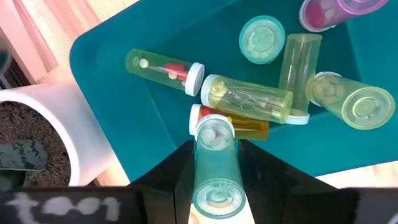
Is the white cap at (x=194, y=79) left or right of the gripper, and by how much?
0.015 meters to the left.
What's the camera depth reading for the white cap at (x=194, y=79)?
Roughly 0.152 meters.
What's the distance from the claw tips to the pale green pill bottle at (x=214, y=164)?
Roughly 0.022 meters.
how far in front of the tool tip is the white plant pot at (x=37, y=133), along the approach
Roughly 0.036 meters.
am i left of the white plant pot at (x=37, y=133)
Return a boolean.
False
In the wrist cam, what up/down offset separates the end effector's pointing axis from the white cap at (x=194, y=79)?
0.028 meters up.
